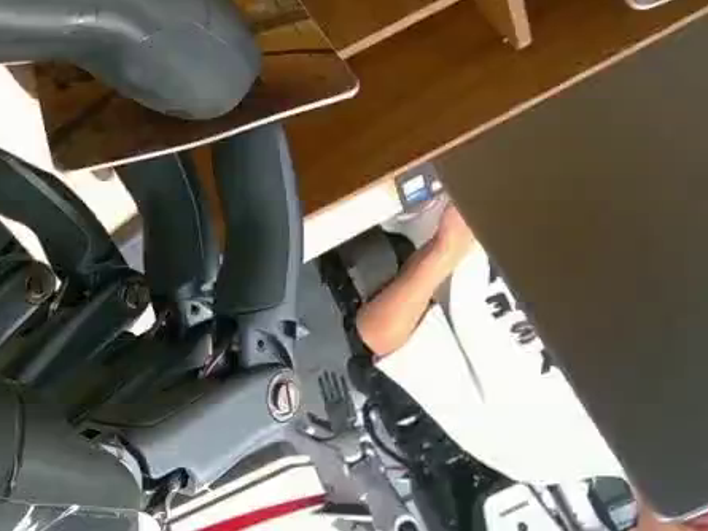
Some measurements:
How far is the spot at pixel (385, 434) from the spot at pixel (704, 306)? Answer in centimetres.
about 187.6 centimeters
How far is the spot at pixel (354, 414) from the spot at pixel (465, 407)? Answer in centimetres.
about 99.7 centimeters
How far is the spot at pixel (506, 423) from the spot at pixel (546, 437)? Answer in centimetres.
about 6.0 centimeters
Tell me which of the spot at pixel (424, 374) and the spot at pixel (354, 414) sits nearer to the lens.
the spot at pixel (424, 374)
checking depth order, the spot at pixel (385, 434) or the spot at pixel (546, 437) nearer the camera?
the spot at pixel (546, 437)
Which of these two is further from the camera: the spot at pixel (465, 407), the spot at pixel (704, 306)?
the spot at pixel (465, 407)
Tell me how far into the scene the spot at pixel (506, 423) sits, measured from the camera. Answer in centimetres.
about 109.9 centimeters
